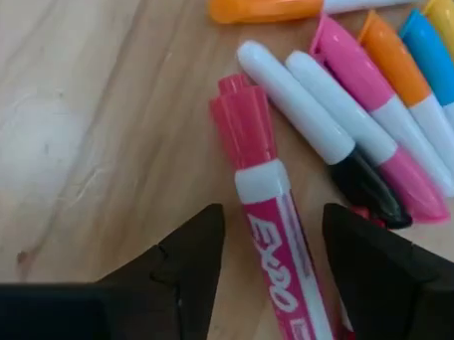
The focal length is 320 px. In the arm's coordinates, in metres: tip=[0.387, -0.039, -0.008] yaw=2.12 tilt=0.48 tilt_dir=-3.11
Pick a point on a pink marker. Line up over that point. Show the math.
Pink marker: at (264, 221)
Going straight down, the gripper lands at: (275, 220)
Offset right in the picture ~ -0.008 m
Offset up in the picture ~ 0.001 m
Picture right, in the arm's axes = (cos(yaw), sin(yaw)) = (cos(2.12), sin(2.12)) = (-0.522, 0.853)
Picture up, in the arm's axes = (-sin(yaw), cos(yaw)) = (-0.853, -0.522)
Move = offset right * picture right + offset up * picture up = -0.008 * (-0.522, 0.853) + 0.001 * (-0.853, -0.522) = (0.003, -0.007) m
Target = tip + move = (0.387, -0.039) + (0.003, -0.007) = (0.390, -0.046) m
Length of the move = sqrt(0.003**2 + (-0.007)**2) = 0.008 m
Lined up before the move (within 0.02 m)? 0.008 < 0.02, so yes
